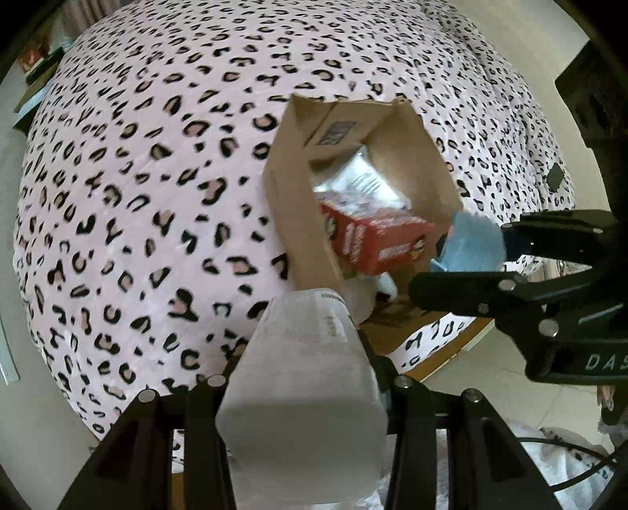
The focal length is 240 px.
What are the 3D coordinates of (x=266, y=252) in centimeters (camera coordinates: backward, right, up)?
(-30.7, -5.8, 1.7)

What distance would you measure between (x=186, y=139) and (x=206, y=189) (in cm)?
9.8

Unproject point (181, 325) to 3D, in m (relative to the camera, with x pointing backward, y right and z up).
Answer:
(-0.286, -0.176, -0.081)

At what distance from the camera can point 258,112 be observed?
316 mm

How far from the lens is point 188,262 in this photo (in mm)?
291

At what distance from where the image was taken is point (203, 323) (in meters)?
0.29

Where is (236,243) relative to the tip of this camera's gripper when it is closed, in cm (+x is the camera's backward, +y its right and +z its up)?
(-17.2, -9.7, 6.4)

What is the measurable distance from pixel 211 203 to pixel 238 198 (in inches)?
1.47

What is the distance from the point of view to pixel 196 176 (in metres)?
0.29

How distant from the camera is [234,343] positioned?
0.30m

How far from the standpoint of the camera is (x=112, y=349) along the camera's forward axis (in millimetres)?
259

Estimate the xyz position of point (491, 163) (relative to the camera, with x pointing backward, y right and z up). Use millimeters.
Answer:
(-456, 469, 266)

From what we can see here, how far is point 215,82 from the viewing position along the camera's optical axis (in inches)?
11.91

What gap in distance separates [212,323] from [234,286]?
0.193 ft

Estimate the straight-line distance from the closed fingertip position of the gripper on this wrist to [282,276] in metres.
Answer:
0.18

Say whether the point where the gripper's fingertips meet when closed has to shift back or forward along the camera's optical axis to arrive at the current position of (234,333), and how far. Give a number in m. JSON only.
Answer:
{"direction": "forward", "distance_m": 0.166}

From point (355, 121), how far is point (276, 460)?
289 millimetres

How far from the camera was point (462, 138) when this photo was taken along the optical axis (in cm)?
43.6

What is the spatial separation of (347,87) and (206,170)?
296 mm

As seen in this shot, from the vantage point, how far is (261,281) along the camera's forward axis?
0.30m

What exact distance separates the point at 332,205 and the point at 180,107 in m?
0.32

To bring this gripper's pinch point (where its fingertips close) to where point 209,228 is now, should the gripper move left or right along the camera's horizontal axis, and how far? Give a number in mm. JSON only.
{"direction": "left", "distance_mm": 135}
